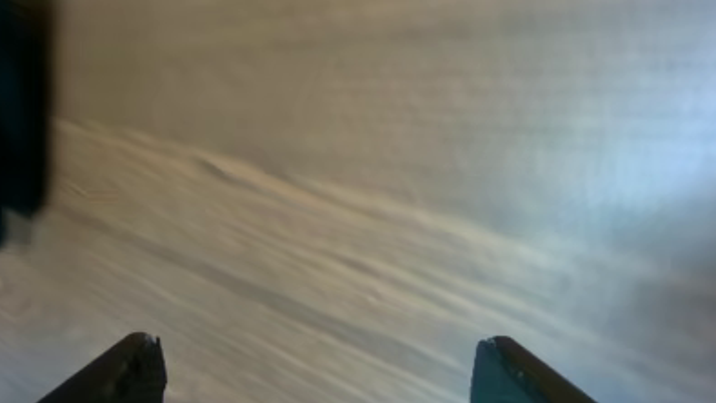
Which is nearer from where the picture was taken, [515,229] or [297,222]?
[515,229]

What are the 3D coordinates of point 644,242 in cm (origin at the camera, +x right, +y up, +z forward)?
(11.8, -1.6, 25.5)

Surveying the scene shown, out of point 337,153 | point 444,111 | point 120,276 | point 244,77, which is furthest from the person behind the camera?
point 120,276

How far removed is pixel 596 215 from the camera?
0.867 ft

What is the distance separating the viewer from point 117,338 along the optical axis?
0.441 m

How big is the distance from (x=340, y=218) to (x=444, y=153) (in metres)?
0.071

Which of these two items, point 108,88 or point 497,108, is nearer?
point 497,108

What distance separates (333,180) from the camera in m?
0.335

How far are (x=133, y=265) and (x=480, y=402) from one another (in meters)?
0.381

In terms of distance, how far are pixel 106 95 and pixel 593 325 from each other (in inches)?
14.70

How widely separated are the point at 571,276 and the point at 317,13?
0.647ft

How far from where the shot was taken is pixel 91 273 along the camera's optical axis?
45.7 centimetres

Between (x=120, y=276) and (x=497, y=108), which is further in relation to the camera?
(x=120, y=276)

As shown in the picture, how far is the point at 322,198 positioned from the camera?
339 millimetres

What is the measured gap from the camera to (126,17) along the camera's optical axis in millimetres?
431

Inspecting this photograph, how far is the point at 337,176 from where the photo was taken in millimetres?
334

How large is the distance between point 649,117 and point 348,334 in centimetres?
18.6

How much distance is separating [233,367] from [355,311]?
0.102 meters

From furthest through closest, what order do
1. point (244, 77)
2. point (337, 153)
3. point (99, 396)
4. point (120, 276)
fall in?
point (120, 276) → point (244, 77) → point (337, 153) → point (99, 396)

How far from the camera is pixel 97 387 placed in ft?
0.236

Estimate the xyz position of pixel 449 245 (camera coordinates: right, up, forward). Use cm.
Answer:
(4.5, -2.1, 30.0)

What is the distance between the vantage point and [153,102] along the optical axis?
416 mm

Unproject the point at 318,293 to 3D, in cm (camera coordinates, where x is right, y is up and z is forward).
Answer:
(-2.3, -5.2, 34.2)
